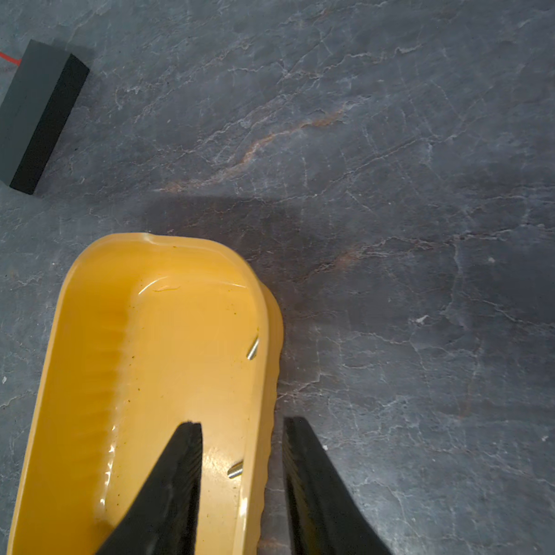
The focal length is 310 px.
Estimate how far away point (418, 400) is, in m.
0.182
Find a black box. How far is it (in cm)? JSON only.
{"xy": [50, 76], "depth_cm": 36.5}
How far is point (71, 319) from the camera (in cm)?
23.8
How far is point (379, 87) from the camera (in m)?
0.223
